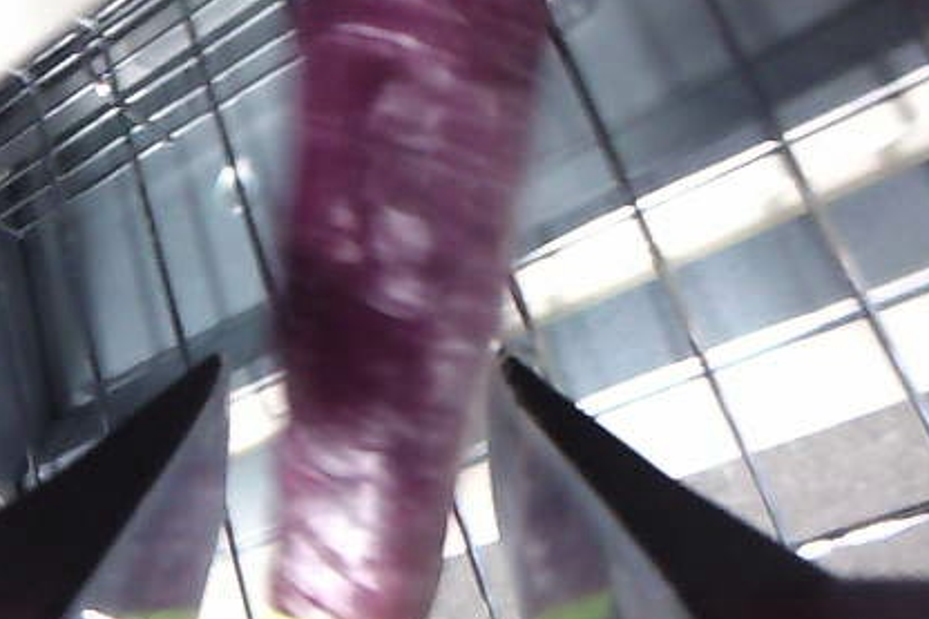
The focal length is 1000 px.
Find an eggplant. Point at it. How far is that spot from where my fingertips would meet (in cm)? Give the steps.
Where the fingertips would meet: pixel (365, 379), depth ≈ 13.4 cm
Eggplant: pixel (418, 211), depth ≈ 13.4 cm
Ahead = object depth - fingertip depth = 13.4 - 13.4 = 0.0 cm
Right of the fingertips ≈ 0.7 cm
Down from the fingertips ≈ -2.2 cm
Total distance = √(ahead² + right² + down²) = √(0.0² + 0.7² + (-2.2)²) = 2.3 cm
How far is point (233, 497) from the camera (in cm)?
24.2
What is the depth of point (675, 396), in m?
0.188
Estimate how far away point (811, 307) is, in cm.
18.0
